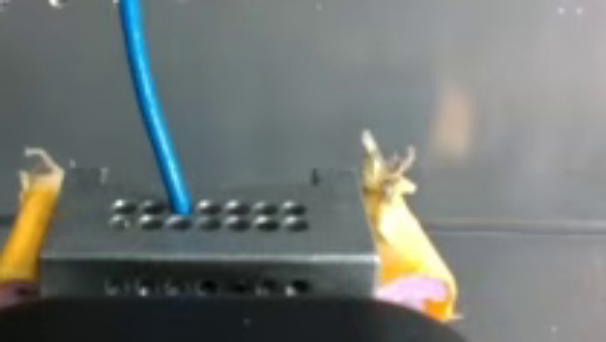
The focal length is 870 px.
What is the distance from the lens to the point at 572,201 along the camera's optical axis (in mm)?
244

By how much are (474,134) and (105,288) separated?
6.10 inches

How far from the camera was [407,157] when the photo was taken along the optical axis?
9.83 inches

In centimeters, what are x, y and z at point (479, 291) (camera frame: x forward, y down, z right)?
(25.3, 3.4, 4.9)

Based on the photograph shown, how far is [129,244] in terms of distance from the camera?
11.1cm

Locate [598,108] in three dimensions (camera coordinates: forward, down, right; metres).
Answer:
(0.238, -0.016, 0.077)

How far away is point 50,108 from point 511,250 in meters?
0.144

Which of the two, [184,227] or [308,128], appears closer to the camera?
[184,227]

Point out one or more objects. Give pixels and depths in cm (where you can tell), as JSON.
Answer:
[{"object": "connector", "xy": [210, 230], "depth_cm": 11.5}, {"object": "blue cable", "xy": [131, 15]}]

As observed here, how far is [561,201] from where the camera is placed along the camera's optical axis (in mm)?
245

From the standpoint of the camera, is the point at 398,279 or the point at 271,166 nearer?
the point at 398,279

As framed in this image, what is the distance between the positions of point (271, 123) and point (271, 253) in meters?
0.147

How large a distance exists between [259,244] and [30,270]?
0.102 feet

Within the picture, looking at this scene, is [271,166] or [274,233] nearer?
[274,233]

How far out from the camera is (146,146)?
264mm

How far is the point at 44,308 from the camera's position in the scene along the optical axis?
3.44 inches

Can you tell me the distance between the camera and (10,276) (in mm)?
114

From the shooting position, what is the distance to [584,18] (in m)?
0.234
